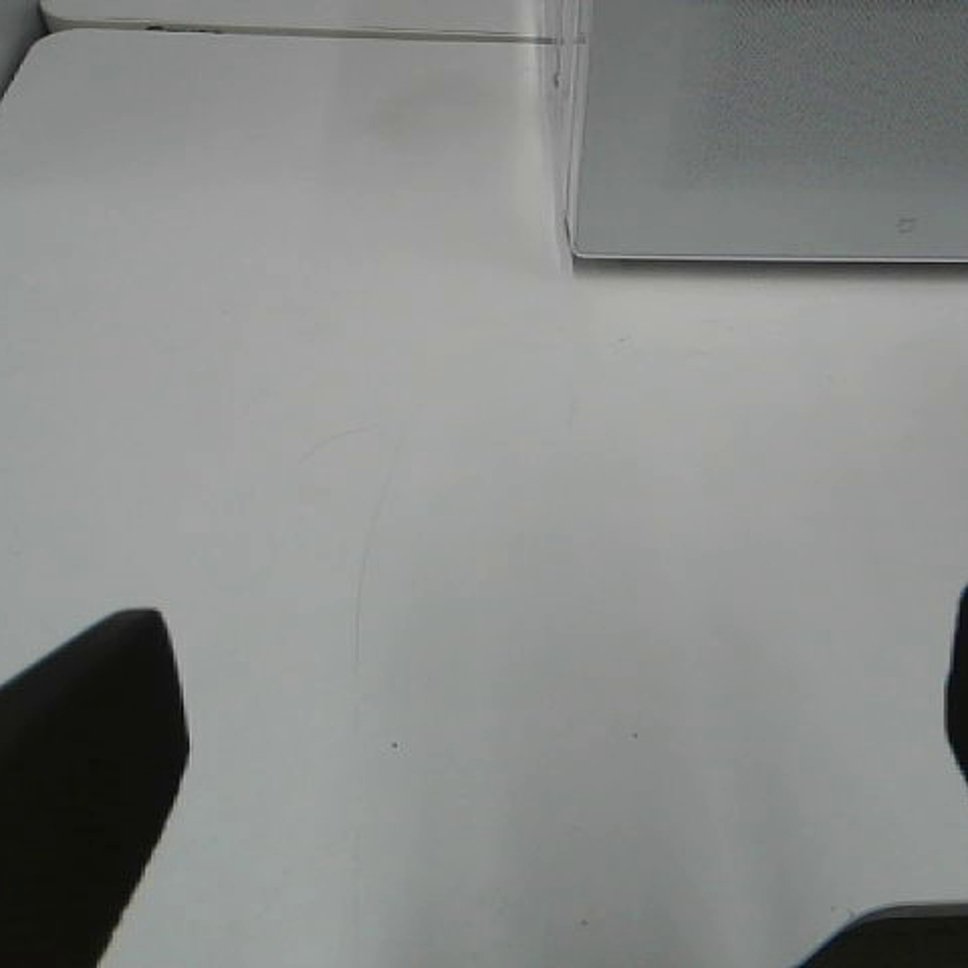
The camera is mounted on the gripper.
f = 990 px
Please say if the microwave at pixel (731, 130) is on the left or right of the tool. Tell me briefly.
To bring the tool in line with the microwave at pixel (731, 130), nudge it right.
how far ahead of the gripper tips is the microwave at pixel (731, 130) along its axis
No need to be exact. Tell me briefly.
The approach depth from the fingertips to the microwave at pixel (731, 130) is about 40 centimetres.
